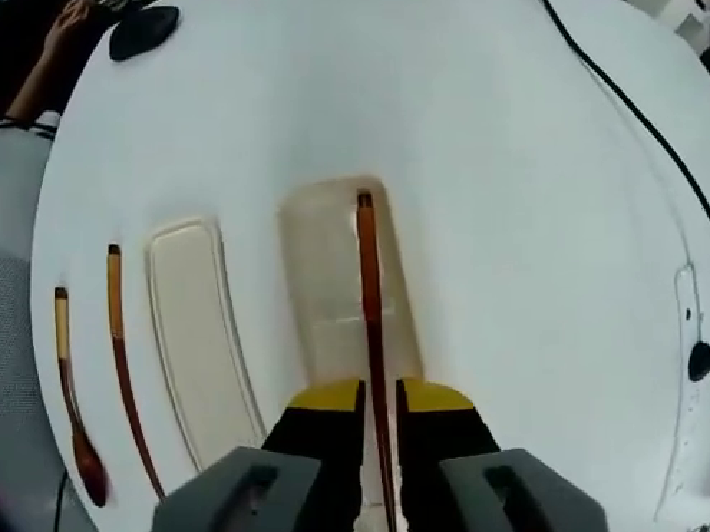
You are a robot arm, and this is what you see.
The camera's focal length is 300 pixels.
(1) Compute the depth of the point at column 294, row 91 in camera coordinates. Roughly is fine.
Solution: I'd say 17 cm.
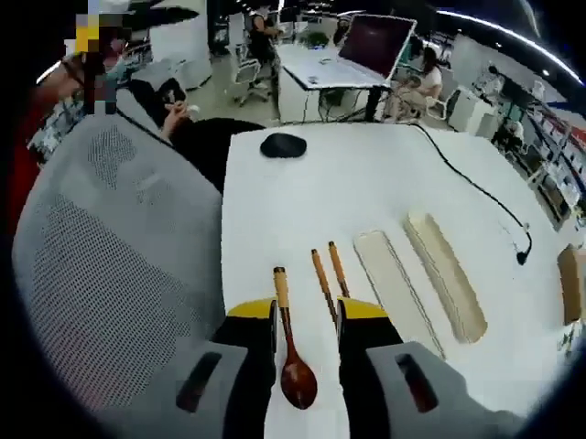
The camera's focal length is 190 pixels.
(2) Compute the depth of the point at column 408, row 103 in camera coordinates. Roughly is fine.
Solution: I'd say 178 cm.
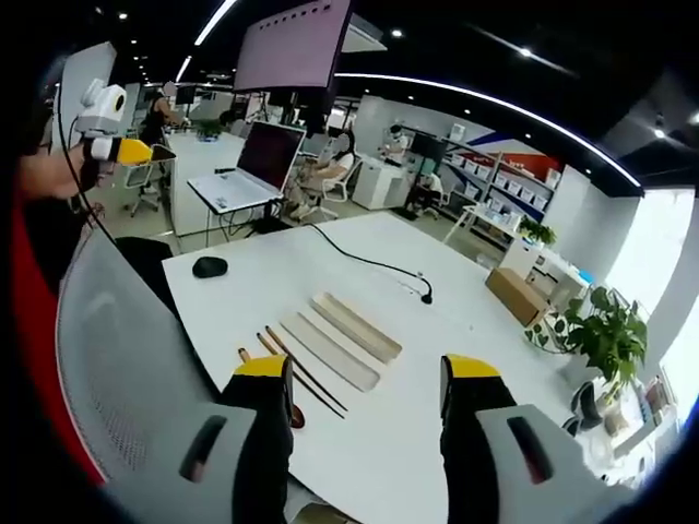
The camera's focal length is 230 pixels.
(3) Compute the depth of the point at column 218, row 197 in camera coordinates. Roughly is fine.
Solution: I'd say 66 cm.
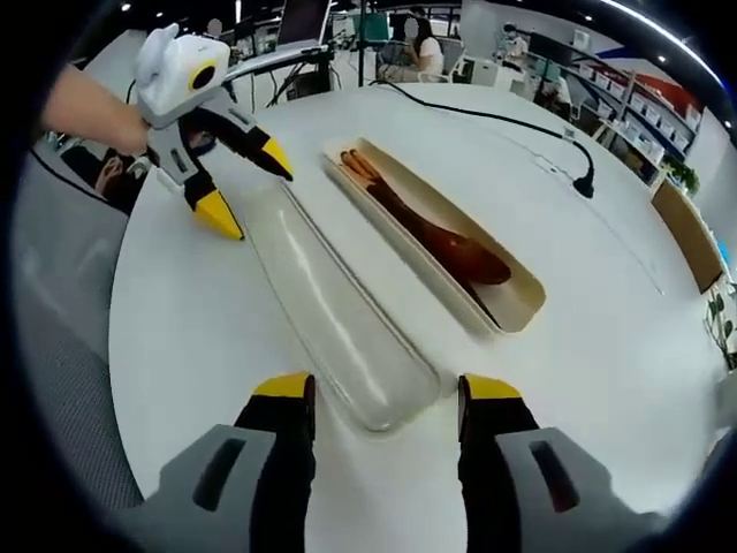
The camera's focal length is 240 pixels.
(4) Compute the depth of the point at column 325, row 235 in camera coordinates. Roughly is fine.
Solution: I'd say 19 cm.
